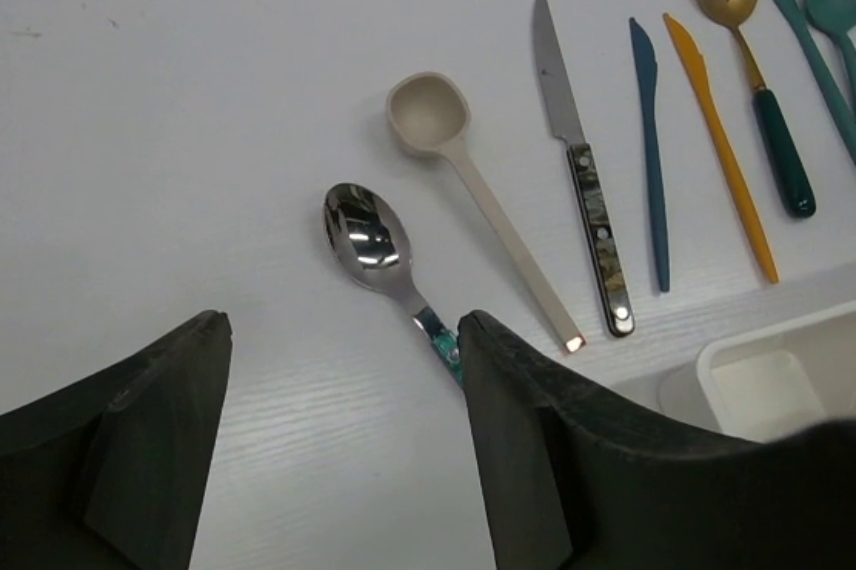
Which direction in the picture, right or left, would the teal handle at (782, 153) travel if it were pushed directly away from the gripper? -> right
Does the right half of the photo contain less or more of the teal handle than the left half? -> more
